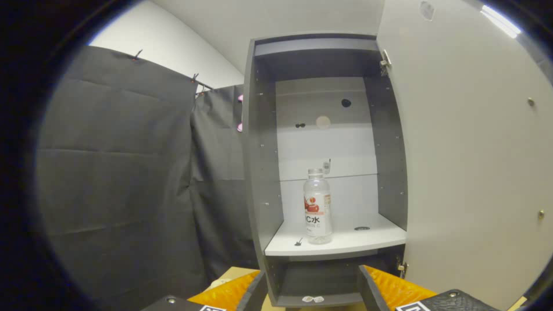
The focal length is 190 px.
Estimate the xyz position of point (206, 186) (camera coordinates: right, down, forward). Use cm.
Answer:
(-46.2, 21.4, 113.4)

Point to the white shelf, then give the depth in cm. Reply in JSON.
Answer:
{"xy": [341, 242], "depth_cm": 41.7}

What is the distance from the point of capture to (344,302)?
1.204 ft

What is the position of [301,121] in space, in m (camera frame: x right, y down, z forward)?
(0.099, -0.161, 0.748)

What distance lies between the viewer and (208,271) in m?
1.012

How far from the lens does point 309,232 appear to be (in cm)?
44.4

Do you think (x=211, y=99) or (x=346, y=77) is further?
(x=211, y=99)

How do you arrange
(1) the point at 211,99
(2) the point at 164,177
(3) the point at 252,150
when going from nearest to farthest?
(3) the point at 252,150, (2) the point at 164,177, (1) the point at 211,99

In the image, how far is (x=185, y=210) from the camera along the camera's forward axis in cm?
103.6

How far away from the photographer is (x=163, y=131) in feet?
3.387

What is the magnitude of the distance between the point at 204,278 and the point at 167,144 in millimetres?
1012

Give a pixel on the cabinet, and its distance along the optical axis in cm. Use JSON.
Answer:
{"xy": [263, 154], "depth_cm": 54.6}

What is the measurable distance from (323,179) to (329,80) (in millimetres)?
547

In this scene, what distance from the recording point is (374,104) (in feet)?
1.984

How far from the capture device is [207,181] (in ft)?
3.750

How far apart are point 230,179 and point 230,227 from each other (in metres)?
0.338

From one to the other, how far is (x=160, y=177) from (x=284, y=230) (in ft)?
2.703

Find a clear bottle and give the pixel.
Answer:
(318, 206)

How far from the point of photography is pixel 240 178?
3.699ft

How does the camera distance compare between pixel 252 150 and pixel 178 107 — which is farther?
pixel 178 107
